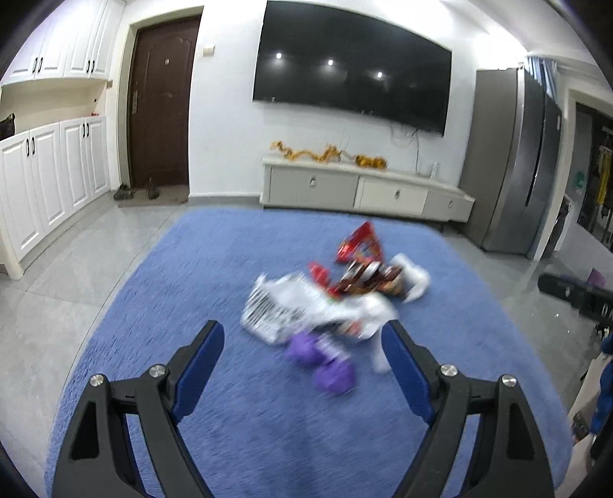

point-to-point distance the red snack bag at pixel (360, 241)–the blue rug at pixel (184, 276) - 25.9 cm
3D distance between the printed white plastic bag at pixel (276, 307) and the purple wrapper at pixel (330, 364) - 8.7 cm
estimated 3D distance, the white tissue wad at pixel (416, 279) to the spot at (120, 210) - 232.4 cm
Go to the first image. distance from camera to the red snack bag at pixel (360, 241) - 34.3 cm
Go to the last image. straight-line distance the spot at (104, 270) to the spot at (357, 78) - 206.6 cm
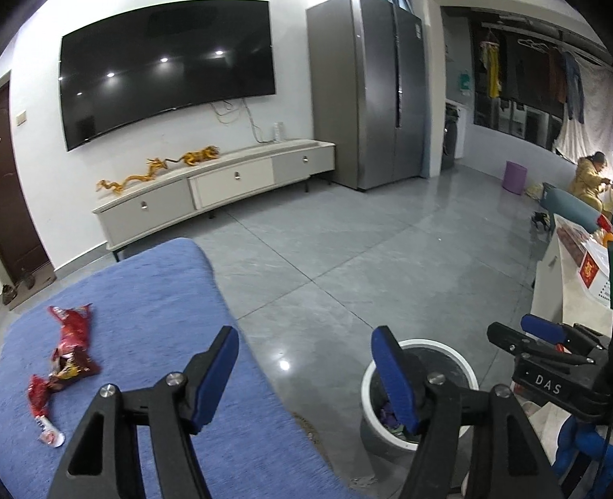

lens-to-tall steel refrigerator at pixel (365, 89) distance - 150.1 cm
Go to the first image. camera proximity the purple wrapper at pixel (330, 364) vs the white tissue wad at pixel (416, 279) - the purple wrapper
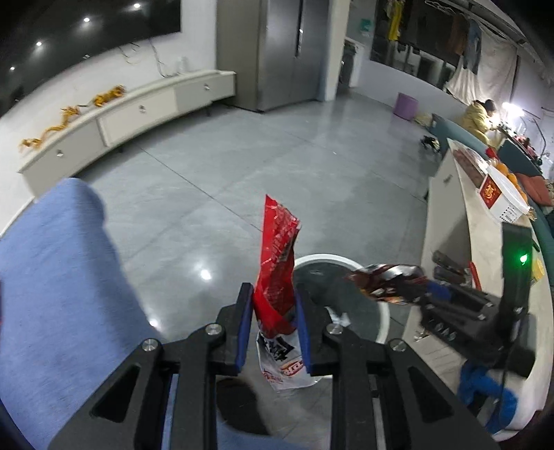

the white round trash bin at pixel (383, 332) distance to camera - 33.6 cm
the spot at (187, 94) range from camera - 128.2 cm
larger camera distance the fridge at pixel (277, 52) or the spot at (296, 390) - the fridge at pixel (277, 52)
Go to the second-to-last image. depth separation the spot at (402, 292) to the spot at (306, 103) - 95.9 cm
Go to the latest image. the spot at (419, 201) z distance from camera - 106.7 cm
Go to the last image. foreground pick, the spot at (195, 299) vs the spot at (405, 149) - the spot at (195, 299)
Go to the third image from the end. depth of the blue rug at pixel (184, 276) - 29.8 cm
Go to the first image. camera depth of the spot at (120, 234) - 130.4 cm
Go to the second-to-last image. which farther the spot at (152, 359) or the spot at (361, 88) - the spot at (361, 88)
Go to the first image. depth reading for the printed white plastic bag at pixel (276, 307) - 24.3 cm
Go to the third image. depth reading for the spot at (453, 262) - 56.0 cm
